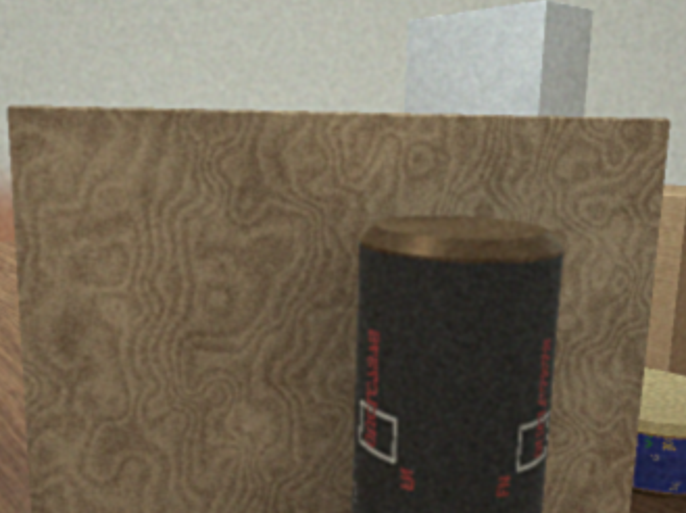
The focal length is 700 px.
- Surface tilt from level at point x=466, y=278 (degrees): 90°
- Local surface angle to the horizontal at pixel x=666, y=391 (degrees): 0°
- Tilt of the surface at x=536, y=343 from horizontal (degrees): 90°
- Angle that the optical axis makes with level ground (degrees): 10°
